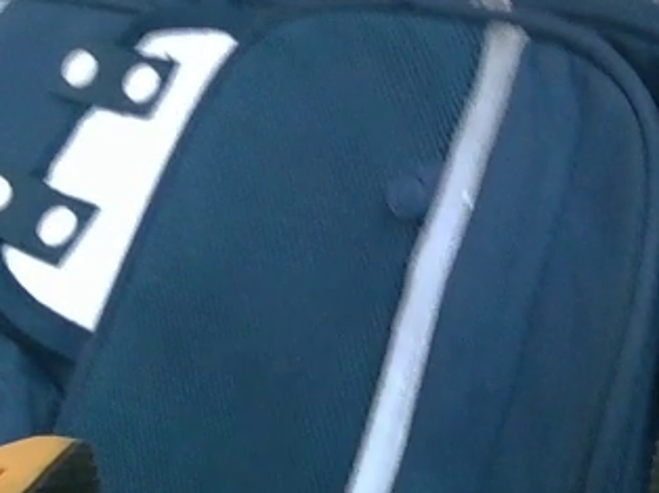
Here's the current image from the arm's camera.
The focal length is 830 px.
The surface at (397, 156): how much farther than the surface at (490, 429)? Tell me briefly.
About 3.1 cm further away.
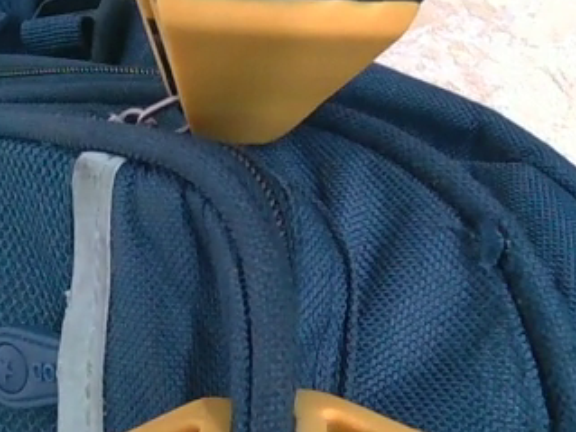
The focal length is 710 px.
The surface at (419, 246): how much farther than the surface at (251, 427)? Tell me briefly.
About 4.6 cm further away.
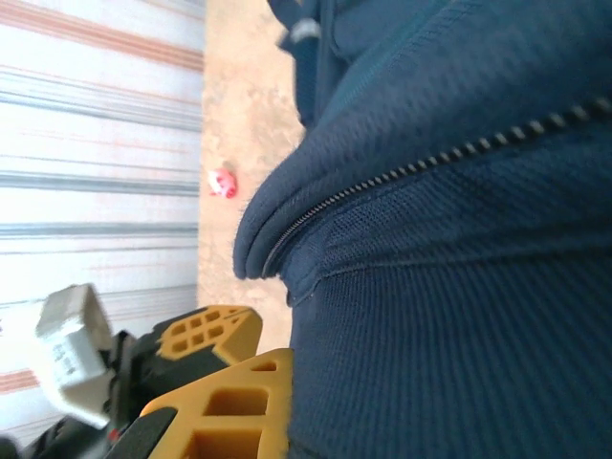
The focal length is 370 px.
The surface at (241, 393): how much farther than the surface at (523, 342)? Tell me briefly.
About 2.4 cm further away.
